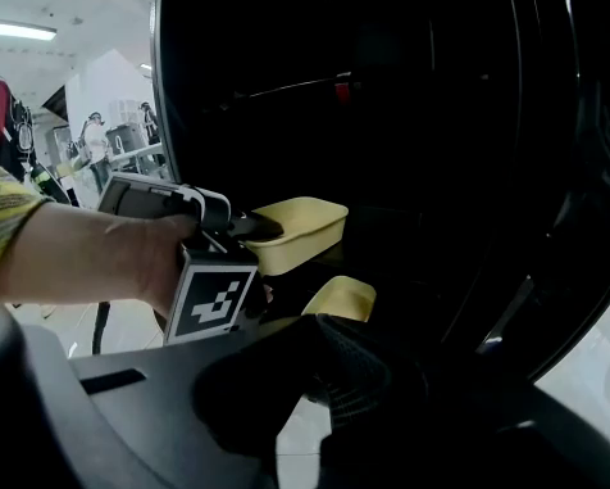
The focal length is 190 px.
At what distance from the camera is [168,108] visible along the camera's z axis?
0.165 m

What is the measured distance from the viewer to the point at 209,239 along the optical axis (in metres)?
0.134

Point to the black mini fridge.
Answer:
[420, 94]

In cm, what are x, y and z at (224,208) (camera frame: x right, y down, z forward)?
(-6.7, -2.9, 15.4)

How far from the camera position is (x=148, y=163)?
88.00 inches

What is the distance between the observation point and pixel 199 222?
14.0cm

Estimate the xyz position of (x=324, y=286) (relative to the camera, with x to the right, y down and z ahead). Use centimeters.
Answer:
(4.4, 9.5, 42.8)

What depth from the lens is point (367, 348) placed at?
0.250 ft

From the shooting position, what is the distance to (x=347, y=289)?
1.397 feet

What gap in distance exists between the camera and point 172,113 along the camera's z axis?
0.561 ft

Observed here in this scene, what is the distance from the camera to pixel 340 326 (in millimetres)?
94
